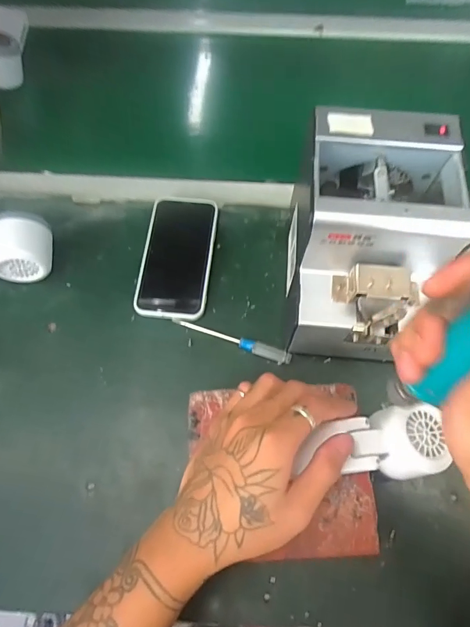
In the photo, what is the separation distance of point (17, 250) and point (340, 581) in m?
0.422

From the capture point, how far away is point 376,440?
1.059 ft

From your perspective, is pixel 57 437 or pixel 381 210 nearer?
pixel 381 210

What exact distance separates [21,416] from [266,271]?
0.290 metres

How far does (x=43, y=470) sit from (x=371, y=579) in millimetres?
314

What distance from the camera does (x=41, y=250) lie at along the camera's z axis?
42.5 centimetres

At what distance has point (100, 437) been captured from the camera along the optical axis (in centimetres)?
43.3

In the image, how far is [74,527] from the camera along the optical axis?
1.314 feet

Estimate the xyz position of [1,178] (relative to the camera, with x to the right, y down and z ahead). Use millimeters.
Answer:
(-290, -168, 502)

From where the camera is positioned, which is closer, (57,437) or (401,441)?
(401,441)

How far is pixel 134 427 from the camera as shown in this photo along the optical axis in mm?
453

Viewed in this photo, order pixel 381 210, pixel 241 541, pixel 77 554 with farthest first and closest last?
pixel 77 554 > pixel 381 210 > pixel 241 541

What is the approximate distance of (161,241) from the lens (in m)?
0.451

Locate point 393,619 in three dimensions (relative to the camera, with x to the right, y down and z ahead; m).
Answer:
(0.127, 0.245, 0.323)

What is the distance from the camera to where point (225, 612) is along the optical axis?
12.62 inches

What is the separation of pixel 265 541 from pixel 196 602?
0.112m

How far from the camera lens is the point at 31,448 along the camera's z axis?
39.7 cm

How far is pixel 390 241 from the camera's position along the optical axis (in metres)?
0.335

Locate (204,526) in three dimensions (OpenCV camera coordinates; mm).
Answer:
(-20, 138, 262)

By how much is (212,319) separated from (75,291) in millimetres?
153

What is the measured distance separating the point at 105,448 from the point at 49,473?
0.057 metres

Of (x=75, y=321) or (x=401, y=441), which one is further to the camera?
(x=75, y=321)

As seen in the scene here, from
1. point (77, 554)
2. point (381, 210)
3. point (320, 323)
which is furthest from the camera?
point (77, 554)
